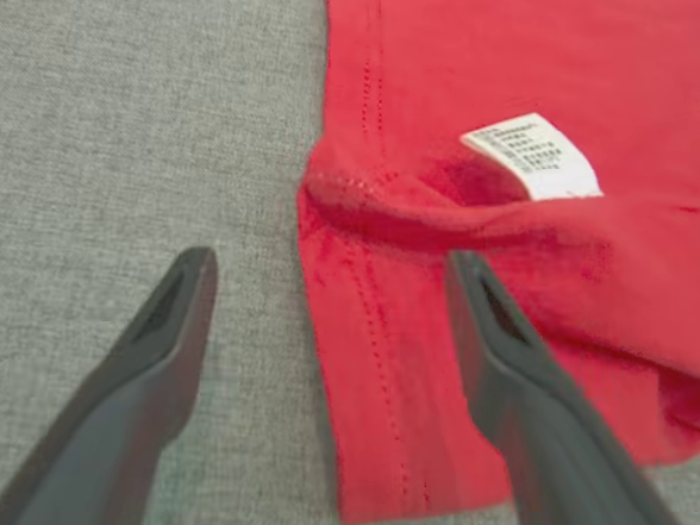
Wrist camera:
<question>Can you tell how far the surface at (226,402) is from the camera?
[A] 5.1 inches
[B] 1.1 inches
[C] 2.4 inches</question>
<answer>[A]</answer>
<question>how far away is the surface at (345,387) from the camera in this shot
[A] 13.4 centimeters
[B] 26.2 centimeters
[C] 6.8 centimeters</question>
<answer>[A]</answer>
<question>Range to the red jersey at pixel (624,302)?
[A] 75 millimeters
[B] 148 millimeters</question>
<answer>[B]</answer>
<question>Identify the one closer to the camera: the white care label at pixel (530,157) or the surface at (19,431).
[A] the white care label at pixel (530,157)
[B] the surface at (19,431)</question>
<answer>[B]</answer>
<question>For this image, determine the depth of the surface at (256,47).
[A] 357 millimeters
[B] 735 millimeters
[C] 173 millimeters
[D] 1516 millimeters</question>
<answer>[C]</answer>
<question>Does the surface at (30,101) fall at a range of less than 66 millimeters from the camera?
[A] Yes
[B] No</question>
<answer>[B]</answer>
